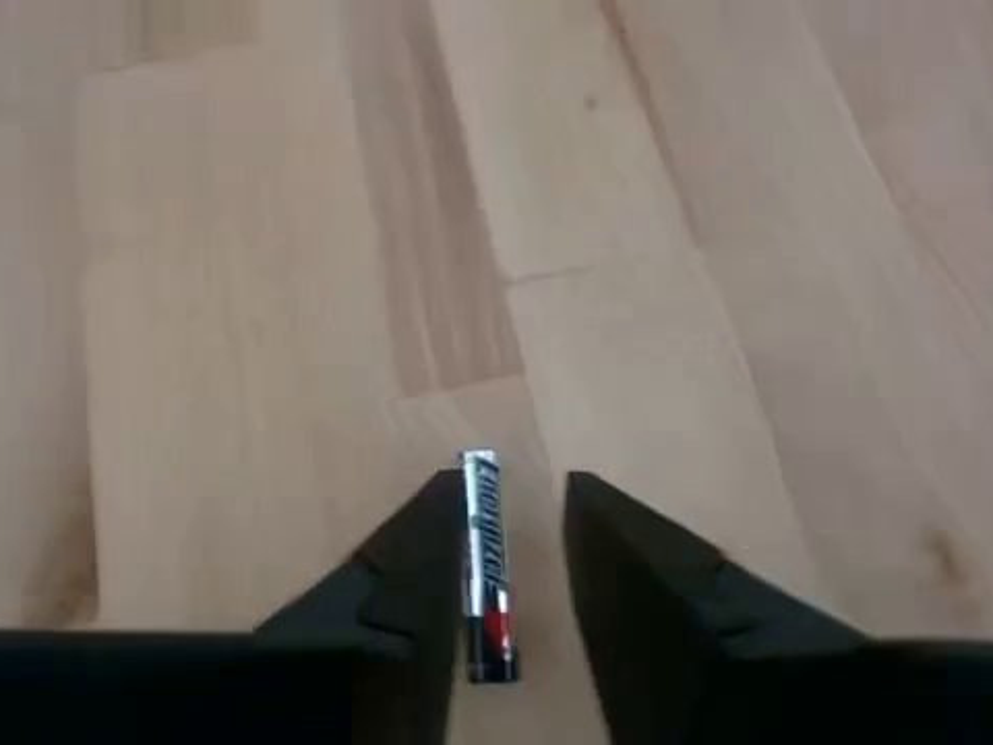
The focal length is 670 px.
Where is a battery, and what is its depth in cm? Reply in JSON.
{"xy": [489, 634], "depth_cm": 12.3}
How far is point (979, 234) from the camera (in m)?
0.151
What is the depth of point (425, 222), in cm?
15.4
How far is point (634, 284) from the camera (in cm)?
14.9
